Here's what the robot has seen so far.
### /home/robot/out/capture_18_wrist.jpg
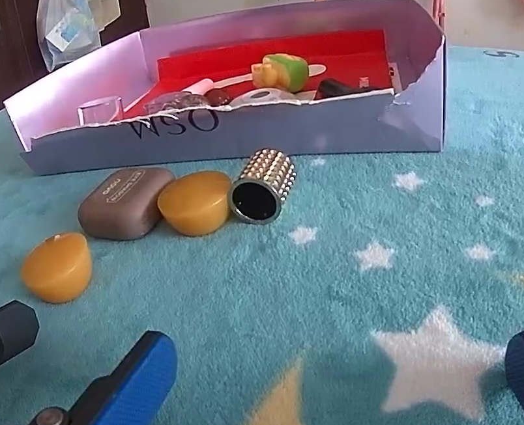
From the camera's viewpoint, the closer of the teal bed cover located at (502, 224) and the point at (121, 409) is the point at (121, 409).
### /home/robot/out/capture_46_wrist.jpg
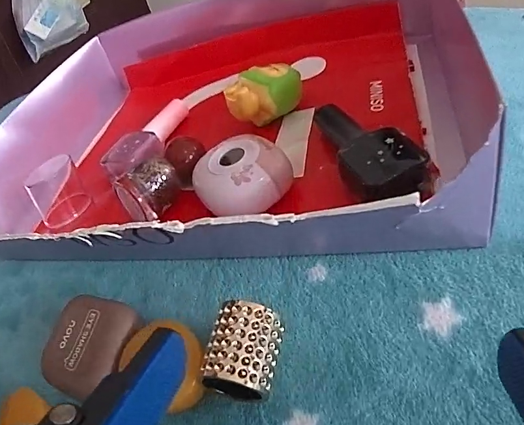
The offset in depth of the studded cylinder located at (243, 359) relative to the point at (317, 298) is -3.1 cm.
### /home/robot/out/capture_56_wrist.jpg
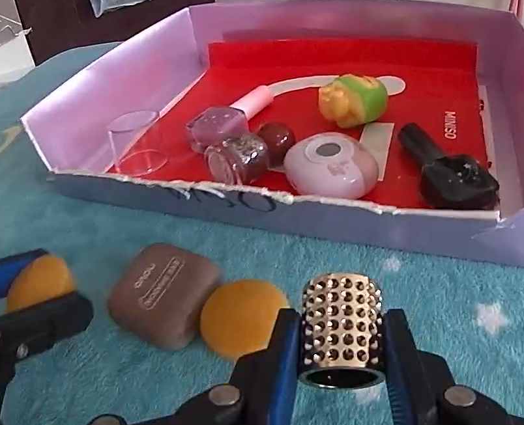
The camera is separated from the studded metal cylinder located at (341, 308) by 11.1 cm.
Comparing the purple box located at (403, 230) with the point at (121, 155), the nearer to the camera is the purple box located at (403, 230).
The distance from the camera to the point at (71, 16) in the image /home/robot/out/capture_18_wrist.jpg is 88.9 cm.
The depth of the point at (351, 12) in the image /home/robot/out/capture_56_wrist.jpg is 30.7 cm.
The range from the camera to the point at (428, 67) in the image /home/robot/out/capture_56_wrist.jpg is 30.4 cm.
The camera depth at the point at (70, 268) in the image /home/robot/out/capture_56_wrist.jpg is 21.9 cm.
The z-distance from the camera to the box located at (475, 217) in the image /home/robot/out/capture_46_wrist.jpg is 12.7 cm.
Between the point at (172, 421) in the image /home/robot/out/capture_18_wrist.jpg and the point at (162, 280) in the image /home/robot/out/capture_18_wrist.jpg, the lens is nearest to the point at (172, 421) in the image /home/robot/out/capture_18_wrist.jpg.
